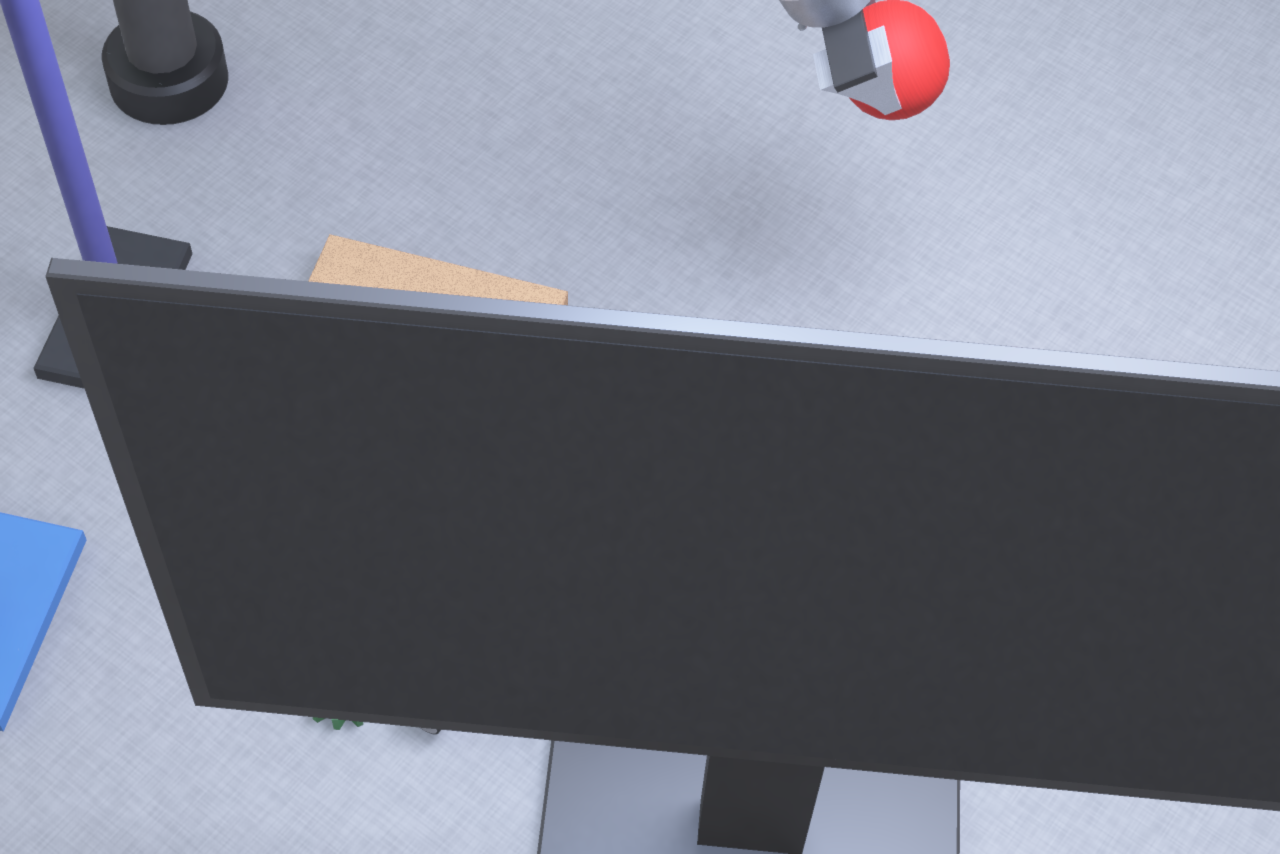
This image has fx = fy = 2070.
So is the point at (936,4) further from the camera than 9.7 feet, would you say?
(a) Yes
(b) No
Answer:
(b)
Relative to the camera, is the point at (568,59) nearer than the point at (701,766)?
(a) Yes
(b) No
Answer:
(b)
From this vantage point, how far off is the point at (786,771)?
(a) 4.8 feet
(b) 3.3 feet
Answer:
(b)
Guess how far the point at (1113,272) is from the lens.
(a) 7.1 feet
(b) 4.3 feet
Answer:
(b)
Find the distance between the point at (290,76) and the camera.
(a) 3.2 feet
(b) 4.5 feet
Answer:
(b)
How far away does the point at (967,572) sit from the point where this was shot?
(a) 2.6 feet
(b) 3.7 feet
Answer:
(a)
